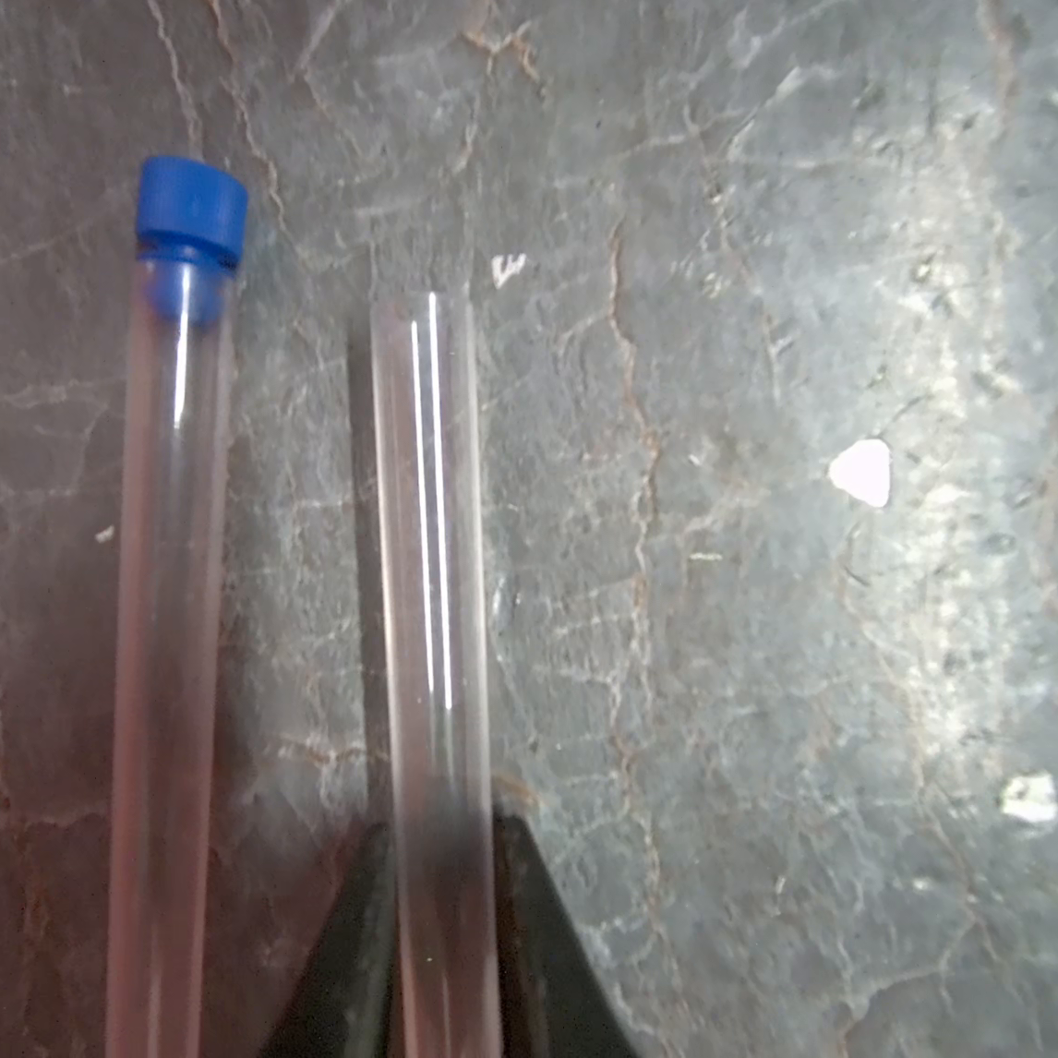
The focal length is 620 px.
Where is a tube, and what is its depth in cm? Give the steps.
Location: (426, 375)
Opposite edges: (388, 678), (485, 674)
Apparent size = sqrt((485 - 388)**2 + (678 - 674)**2) = 97 px
Real size ~ 1.6 cm
Distance from the camera = focal length * real size / apparent size = 620 * 1.6 / 97 = 10.2 cm
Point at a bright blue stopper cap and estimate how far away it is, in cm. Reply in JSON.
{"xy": [191, 198], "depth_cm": 9.1}
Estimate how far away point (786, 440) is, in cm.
9.2
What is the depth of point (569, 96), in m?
0.096
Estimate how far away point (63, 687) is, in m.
0.110
